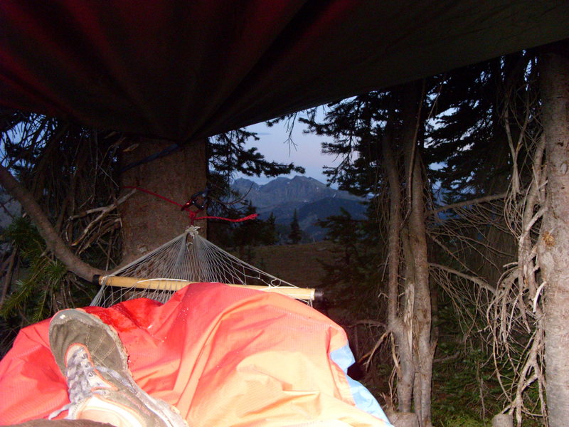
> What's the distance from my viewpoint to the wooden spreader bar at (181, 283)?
approx. 181.9 cm
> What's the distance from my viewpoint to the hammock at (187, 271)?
approx. 199.8 cm
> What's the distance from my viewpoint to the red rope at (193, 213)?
approx. 211.6 cm
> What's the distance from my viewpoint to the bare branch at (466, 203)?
approx. 281.0 cm
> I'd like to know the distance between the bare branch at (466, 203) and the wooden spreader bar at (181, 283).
approx. 176.3 cm
